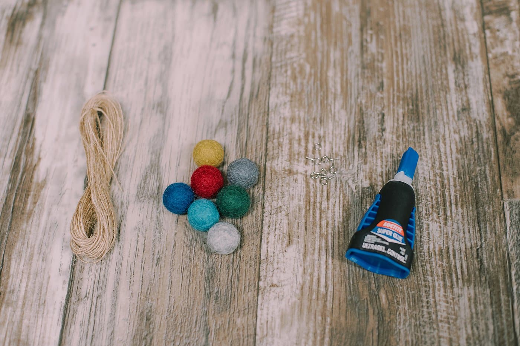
(1) If you measured straight from the gray felt ball at (223, 238) to the bundle of twine at (98, 179) with a ruler, what would you get in centimeters?
Solution: 11.7 centimetres
(2) What depth would a depth sensor at the camera report for the gray felt ball at (223, 238) in centimeters?
Solution: 38.2 centimetres
(3) Tell me the distance from the viewpoint to the felt ball at (233, 201). Give it in centimeters.
Solution: 39.1 centimetres
(4) Would the glue bottle at (388, 226) be more than 87 centimetres from the camera in this shot? True or false?
Solution: false
(5) Guess how far pixel (285, 203) is from the lens. Give it in centimeters.
Solution: 41.7 centimetres
(6) Along the camera's depth axis, how much farther is pixel (156, 58) than the red felt ball at (207, 181) in centimeters?
Solution: 9.1 centimetres
(7) Could you tell me how far apart pixel (104, 119) and the felt ball at (233, 201) really are in centimeters?
Solution: 15.0 centimetres
(8) Is pixel (104, 119) or is the blue felt ball at (178, 197) the farther one from the camera?
Solution: pixel (104, 119)
